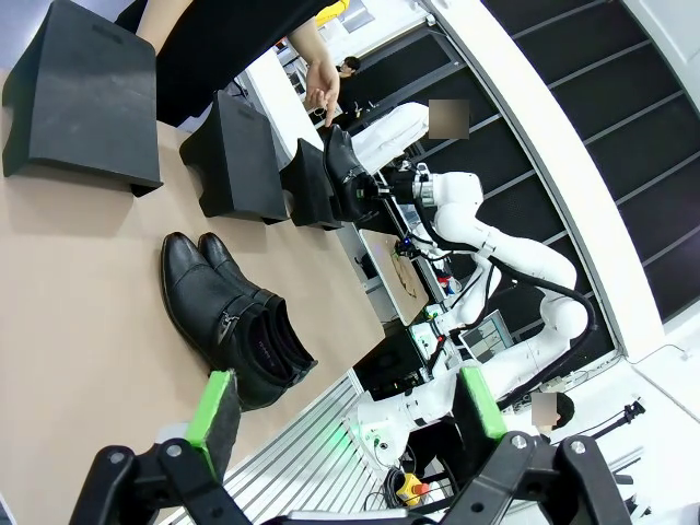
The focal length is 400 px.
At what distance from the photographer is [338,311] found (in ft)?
3.385

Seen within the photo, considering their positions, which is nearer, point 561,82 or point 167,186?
point 167,186

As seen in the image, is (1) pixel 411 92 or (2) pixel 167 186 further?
(1) pixel 411 92

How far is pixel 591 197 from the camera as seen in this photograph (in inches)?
154.90

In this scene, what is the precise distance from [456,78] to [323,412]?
484.2 centimetres

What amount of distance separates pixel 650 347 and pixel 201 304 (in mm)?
5038

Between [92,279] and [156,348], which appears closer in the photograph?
[92,279]

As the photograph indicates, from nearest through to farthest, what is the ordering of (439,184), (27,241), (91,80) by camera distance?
(27,241)
(91,80)
(439,184)

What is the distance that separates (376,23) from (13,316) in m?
5.354

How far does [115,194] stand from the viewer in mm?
484

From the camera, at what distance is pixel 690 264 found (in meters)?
3.501

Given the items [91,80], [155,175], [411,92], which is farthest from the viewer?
[411,92]

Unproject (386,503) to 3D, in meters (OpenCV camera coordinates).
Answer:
(0.106, 0.676, 1.001)

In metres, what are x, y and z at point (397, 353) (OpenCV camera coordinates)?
(0.262, 0.466, 2.123)

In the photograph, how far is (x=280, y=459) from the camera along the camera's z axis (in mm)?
737

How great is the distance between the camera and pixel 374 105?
16.201 feet

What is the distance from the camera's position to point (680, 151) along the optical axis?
3.370 m

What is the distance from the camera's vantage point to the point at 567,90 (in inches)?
151.66

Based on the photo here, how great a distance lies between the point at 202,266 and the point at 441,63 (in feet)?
16.418

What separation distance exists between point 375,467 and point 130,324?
2.861ft

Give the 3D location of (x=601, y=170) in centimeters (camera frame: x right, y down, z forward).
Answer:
(289.9, -113.5, 384.4)

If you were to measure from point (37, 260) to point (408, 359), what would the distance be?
1946 mm

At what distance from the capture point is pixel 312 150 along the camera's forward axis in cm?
109.9
